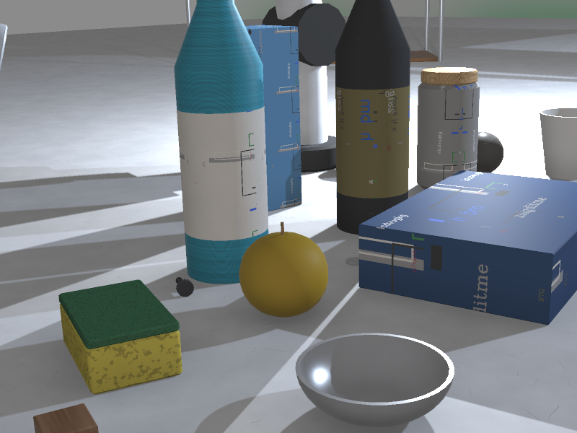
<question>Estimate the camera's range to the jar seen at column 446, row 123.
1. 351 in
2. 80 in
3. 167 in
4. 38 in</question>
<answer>4.</answer>
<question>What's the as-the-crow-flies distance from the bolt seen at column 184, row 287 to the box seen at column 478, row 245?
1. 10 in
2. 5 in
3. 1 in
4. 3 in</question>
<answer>1.</answer>
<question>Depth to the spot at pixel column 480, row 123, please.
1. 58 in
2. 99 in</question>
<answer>1.</answer>
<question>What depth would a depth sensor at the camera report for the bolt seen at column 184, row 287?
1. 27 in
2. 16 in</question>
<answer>1.</answer>
